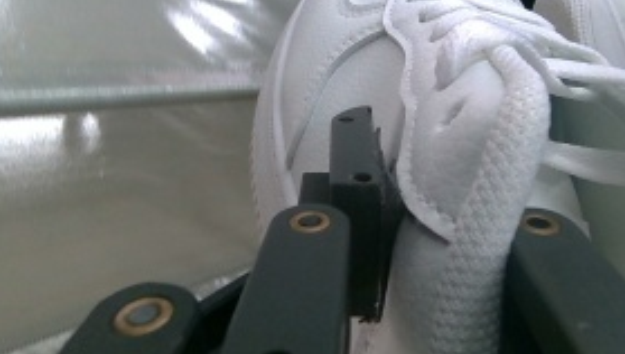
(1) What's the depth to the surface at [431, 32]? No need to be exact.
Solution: Roughly 12 cm.
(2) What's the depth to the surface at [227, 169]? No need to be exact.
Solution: Roughly 50 cm.
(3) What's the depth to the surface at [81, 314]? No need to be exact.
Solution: Roughly 34 cm.
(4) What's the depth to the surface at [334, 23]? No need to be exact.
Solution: Roughly 16 cm.
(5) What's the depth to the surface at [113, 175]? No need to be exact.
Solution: Roughly 44 cm.
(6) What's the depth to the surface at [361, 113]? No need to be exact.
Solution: Roughly 11 cm.
